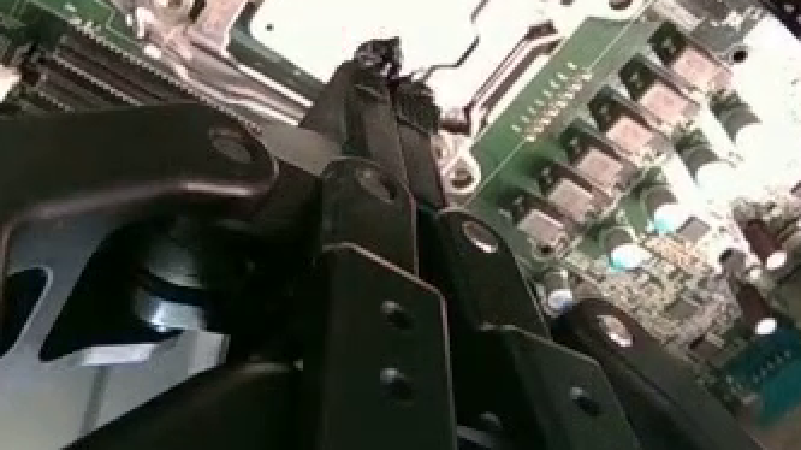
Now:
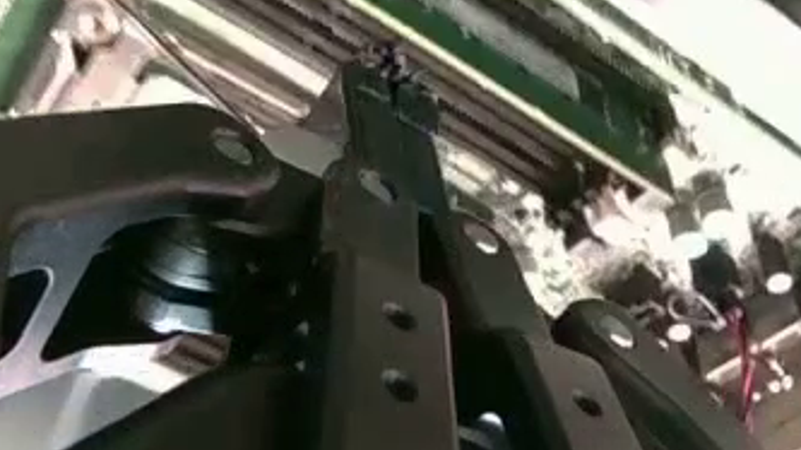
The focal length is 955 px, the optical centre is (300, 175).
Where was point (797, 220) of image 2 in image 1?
out of view
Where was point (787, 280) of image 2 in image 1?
out of view
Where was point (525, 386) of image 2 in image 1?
on the gripper
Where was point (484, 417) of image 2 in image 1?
on the gripper
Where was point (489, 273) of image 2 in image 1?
on the gripper
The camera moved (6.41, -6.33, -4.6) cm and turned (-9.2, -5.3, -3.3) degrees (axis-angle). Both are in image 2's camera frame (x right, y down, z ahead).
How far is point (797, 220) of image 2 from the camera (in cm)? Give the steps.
In image 1: out of view, so can't triangulate
Depth ≈ 23.1 cm
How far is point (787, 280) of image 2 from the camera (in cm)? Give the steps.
In image 1: out of view, so can't triangulate
Depth ≈ 22.8 cm
